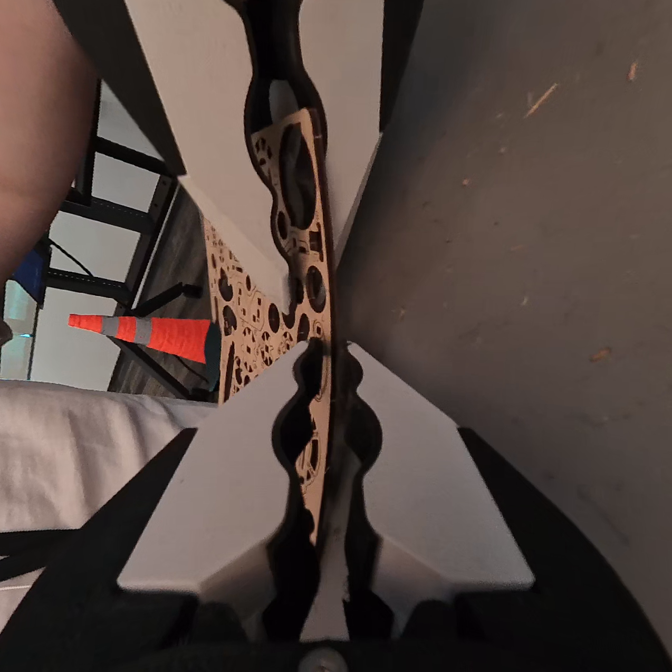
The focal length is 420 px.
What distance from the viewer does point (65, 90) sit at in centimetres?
26.5

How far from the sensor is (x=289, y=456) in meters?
0.101

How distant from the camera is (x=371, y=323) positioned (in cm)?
16.9

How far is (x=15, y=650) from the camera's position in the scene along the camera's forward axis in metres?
0.051

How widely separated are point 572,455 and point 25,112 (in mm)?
328

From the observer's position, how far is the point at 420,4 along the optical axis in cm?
12.4

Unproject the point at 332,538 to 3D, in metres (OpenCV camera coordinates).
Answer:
(-0.001, 0.085, 0.166)

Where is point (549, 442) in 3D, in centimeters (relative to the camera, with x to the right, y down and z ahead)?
(5.4, 2.8, 10.6)

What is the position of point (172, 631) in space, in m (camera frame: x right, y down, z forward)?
(-0.023, 0.041, 0.054)

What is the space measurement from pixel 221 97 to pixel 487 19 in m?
0.092

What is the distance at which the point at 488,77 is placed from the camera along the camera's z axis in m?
0.143

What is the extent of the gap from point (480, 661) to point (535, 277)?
9.6 centimetres

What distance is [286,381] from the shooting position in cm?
11.0

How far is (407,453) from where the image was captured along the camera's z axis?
3.37 inches

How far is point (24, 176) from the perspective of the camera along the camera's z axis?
0.971 ft

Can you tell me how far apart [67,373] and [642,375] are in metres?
4.175
